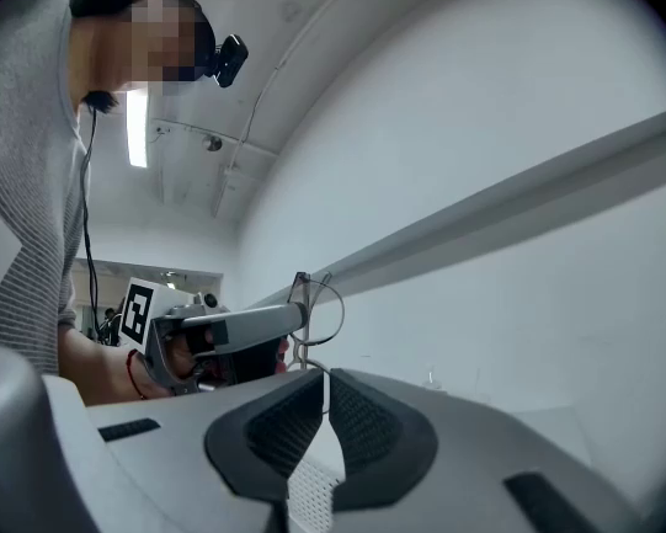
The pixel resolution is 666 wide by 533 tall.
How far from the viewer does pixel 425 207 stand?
24.75 inches

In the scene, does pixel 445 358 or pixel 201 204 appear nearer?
pixel 445 358

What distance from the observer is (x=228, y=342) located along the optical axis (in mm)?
124

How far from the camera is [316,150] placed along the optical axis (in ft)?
4.379

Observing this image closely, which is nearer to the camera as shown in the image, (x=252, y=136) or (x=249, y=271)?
(x=252, y=136)

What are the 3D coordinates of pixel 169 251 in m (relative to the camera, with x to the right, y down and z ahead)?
(-2.754, -0.300, 2.498)

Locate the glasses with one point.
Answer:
(320, 304)

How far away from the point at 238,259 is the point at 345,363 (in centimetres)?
282.0

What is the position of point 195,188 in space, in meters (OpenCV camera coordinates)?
(-2.274, -1.344, 2.551)

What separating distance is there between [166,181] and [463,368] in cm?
390.3

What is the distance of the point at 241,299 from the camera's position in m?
2.552

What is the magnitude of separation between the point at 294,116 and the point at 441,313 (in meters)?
2.191

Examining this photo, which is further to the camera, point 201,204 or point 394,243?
point 201,204

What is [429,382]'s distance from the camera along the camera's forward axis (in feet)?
2.055

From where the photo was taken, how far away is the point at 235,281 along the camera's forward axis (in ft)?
10.443

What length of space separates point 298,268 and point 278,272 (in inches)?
14.04

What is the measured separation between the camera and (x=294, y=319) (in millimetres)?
144

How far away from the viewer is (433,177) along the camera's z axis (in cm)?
61.2
